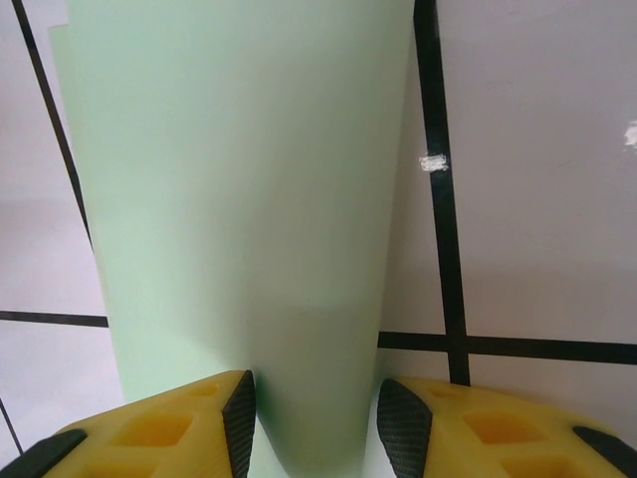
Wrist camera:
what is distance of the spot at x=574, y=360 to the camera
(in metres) The image puts the spot at x=574, y=360 at a depth of 0.067 meters.
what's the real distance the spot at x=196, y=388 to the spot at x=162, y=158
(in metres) The direct distance between the spot at x=196, y=388 and the spot at x=162, y=158 works out to 0.051 meters.
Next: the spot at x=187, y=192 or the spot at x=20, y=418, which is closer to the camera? Of the spot at x=187, y=192 and the spot at x=20, y=418, the one in front from the camera's view is the spot at x=187, y=192.
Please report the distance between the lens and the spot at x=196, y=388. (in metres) The range from the camera to the spot at x=196, y=388 is 0.079 meters.
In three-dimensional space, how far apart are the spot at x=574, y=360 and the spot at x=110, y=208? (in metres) The 3D distance between the spot at x=574, y=360 and the spot at x=110, y=208 comes to 0.107 meters.
